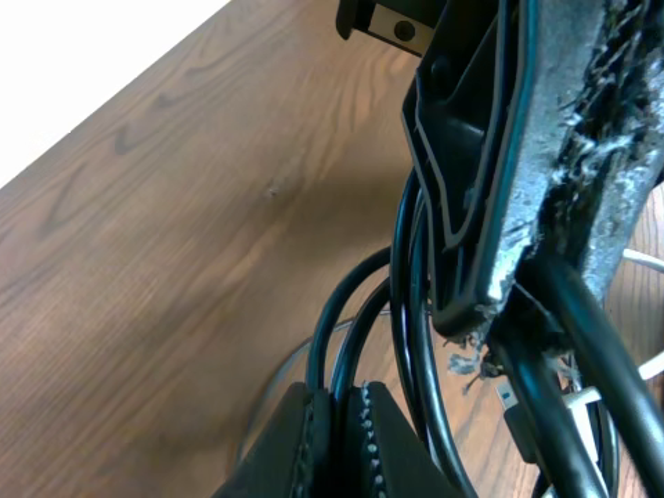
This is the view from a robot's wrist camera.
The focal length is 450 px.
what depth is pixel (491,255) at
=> 6.1 centimetres
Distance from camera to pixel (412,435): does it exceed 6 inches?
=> nope
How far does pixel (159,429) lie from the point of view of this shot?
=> 37.4 centimetres
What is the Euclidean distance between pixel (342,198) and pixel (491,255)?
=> 45.0 centimetres
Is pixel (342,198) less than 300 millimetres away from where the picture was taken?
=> nope
